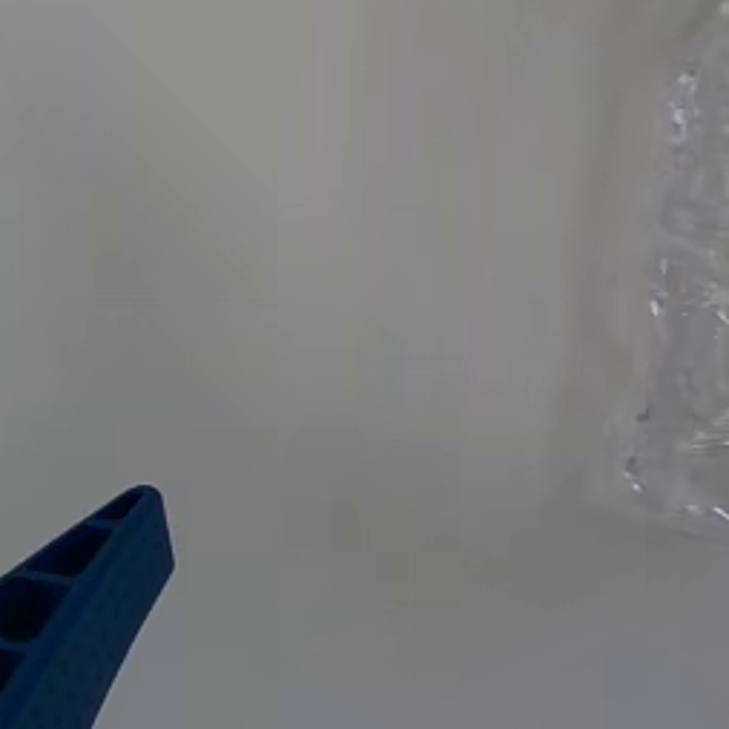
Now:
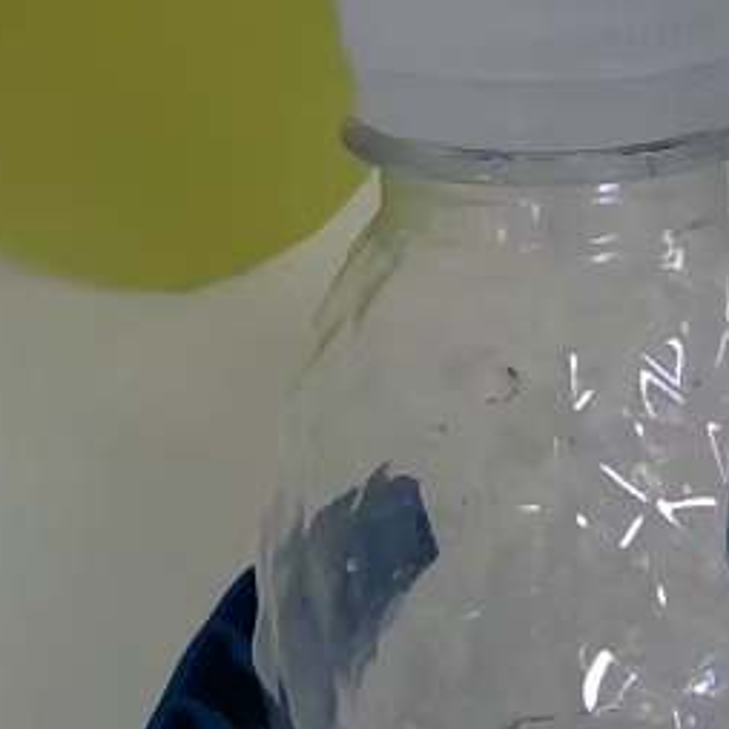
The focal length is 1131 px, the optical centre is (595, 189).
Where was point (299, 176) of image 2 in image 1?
out of view
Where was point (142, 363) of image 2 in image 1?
out of view
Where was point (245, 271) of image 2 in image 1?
out of view
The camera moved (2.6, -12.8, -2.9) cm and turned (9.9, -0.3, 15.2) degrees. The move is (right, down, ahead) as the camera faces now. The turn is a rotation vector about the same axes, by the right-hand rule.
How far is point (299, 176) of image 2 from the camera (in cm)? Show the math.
In image 1: out of view, so can't triangulate
Estimated depth: about 32.3 cm
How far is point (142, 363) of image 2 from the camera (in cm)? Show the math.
In image 1: out of view, so can't triangulate
Estimated depth: about 34.8 cm
